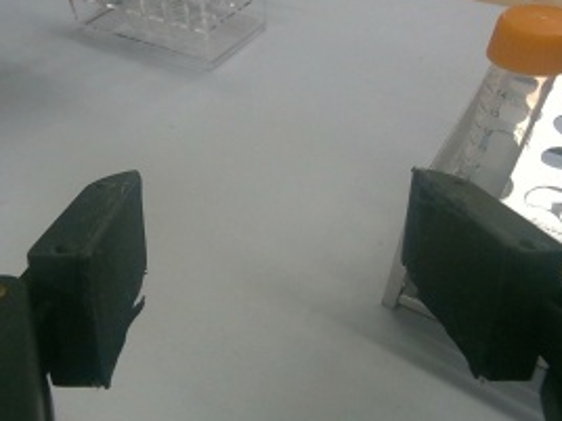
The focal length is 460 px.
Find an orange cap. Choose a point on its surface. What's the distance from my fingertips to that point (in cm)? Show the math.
Where the fingertips would meet: pixel (278, 233), depth ~ 11.2 cm
Orange cap: pixel (537, 36), depth ~ 11.3 cm
Ahead = object depth - fingertip depth = 11.3 - 11.2 = 0.1 cm
Right of the fingertips ~ 6.5 cm
Down from the fingertips ~ -4.9 cm
Total distance = sqrt(ahead**2 + right**2 + down**2) = sqrt(0.1**2 + 6.5**2 + (-4.9)**2) = 8.1 cm
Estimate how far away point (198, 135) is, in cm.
29.9
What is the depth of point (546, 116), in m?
0.17
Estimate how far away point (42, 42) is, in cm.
40.0
